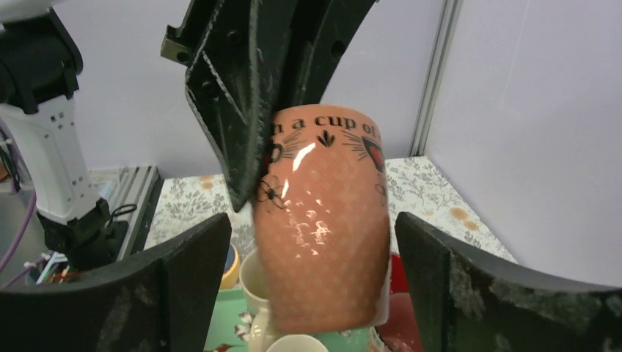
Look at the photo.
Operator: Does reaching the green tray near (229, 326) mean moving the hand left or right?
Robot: left
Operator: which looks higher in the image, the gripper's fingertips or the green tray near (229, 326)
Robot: the gripper's fingertips
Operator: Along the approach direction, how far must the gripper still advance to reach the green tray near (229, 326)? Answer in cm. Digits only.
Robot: 5.6
